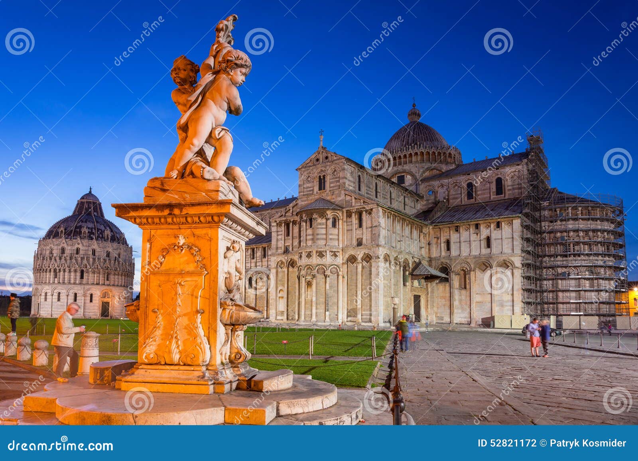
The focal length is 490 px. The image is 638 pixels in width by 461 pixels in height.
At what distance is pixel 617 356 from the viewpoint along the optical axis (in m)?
17.1

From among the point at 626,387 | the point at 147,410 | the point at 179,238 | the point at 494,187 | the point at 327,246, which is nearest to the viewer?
the point at 147,410

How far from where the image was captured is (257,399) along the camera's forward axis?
4594mm

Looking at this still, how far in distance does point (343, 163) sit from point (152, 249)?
126 feet

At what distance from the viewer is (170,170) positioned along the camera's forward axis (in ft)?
18.4

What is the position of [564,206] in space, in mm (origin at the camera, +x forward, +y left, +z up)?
(47906, -24171, 2356)

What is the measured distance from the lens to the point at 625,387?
31.5ft

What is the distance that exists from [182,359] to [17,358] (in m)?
10.7

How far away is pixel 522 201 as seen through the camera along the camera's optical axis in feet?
149

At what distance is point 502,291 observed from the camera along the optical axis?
4303cm

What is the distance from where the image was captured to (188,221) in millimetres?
5242

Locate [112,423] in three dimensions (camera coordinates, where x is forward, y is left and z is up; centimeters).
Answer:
(392, 166, -155)

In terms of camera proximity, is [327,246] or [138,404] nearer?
[138,404]

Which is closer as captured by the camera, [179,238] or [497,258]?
[179,238]

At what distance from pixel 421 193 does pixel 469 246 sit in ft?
37.3

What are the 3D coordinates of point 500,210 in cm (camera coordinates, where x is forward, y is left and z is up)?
(4566, -1705, 191)

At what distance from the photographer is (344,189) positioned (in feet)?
140

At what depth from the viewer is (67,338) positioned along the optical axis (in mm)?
7570

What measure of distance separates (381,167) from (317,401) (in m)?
57.3

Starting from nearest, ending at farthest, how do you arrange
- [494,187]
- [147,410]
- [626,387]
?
1. [147,410]
2. [626,387]
3. [494,187]

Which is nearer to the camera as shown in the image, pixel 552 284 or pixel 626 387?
pixel 626 387

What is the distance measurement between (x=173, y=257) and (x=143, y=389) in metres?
1.37

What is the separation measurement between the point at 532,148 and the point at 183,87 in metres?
49.9
